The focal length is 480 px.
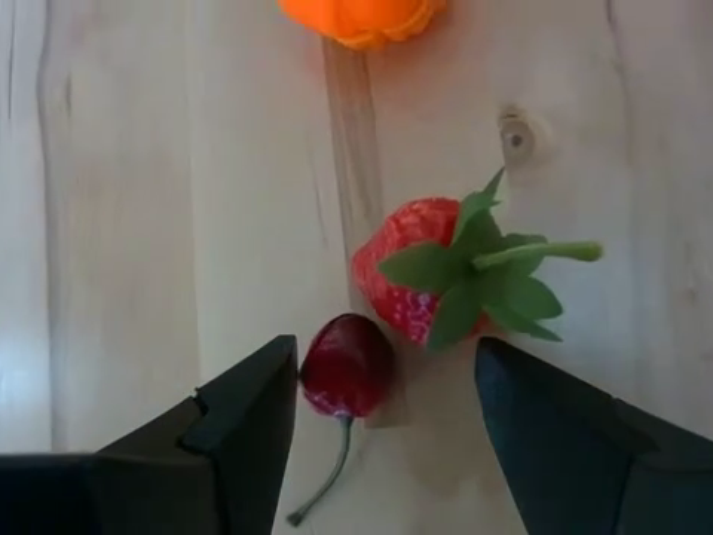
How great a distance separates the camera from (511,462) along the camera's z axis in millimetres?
88

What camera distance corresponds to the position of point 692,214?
0.111 meters

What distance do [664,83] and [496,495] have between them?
0.347ft

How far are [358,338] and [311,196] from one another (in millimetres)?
45

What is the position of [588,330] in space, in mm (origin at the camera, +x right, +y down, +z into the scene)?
(54, 15, 112)

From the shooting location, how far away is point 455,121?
0.419 ft

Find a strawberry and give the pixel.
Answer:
[422,268]

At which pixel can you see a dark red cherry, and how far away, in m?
(345,369), 0.106 m

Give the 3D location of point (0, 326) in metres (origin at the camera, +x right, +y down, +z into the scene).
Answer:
(-0.113, 0.019, 0.149)

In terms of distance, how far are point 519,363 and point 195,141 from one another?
11.1 centimetres

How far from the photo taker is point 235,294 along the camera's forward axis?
0.133 meters

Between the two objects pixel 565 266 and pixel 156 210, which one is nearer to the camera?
pixel 565 266

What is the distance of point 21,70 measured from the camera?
166 mm

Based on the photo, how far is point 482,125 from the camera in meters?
0.126

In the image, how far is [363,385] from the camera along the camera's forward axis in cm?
10.7

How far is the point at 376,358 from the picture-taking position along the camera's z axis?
11.0cm

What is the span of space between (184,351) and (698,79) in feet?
0.485
